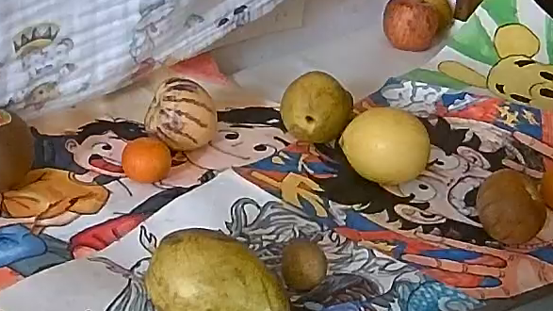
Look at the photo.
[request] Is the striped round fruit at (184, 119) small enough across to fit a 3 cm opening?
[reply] No
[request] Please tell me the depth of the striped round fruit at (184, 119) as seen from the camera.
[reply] 49.9 cm
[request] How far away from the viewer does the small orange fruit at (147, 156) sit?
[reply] 47.5 cm
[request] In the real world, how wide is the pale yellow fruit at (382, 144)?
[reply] 6.4 cm
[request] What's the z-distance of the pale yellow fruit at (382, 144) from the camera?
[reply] 47.3 cm
